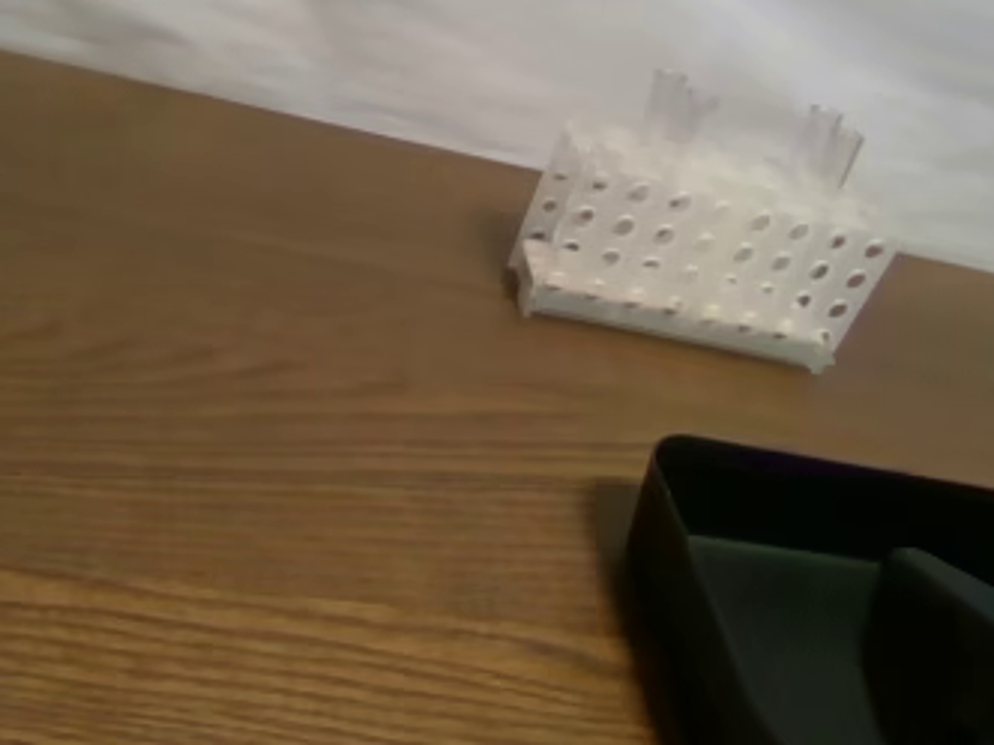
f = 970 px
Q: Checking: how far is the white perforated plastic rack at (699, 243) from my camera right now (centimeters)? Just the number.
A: 49.5
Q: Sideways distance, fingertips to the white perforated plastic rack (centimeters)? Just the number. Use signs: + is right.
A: +13.6
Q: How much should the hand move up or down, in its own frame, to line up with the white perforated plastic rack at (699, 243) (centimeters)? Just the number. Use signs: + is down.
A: +14.4
